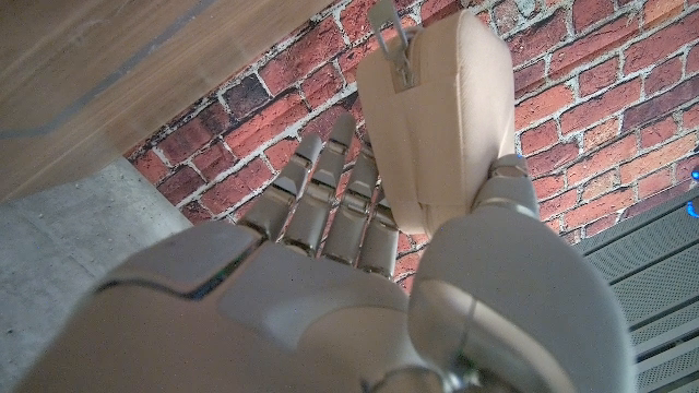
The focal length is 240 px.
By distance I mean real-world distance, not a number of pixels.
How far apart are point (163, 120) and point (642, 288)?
2.060 m

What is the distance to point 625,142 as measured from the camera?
61.4cm

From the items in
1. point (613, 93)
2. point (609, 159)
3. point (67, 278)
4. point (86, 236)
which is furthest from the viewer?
point (609, 159)

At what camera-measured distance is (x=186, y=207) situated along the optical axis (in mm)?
599

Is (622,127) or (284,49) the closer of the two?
(284,49)

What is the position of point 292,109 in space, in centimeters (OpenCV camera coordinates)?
(-13.9, -19.8, 54.5)

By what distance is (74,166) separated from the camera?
0.423 m

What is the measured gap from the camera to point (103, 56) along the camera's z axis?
0.742 ft

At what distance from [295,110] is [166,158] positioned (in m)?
0.308

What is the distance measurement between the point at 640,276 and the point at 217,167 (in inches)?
76.62

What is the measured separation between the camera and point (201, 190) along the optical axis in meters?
0.579

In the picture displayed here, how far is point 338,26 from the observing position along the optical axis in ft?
1.603

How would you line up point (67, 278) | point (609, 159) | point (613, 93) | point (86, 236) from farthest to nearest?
point (609, 159) → point (613, 93) → point (86, 236) → point (67, 278)

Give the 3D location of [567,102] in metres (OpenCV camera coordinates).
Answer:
(0.503, -0.225, 0.572)

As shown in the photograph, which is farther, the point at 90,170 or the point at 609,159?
the point at 609,159

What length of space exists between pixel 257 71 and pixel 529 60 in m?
0.588

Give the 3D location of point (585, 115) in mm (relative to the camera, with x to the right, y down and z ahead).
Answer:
(559, -200, 585)

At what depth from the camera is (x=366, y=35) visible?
1.638 feet

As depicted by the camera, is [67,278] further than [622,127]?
No

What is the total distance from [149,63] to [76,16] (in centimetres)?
11.6

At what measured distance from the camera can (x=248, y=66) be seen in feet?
1.612

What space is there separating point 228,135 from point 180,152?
0.376ft

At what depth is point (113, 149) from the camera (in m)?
0.458
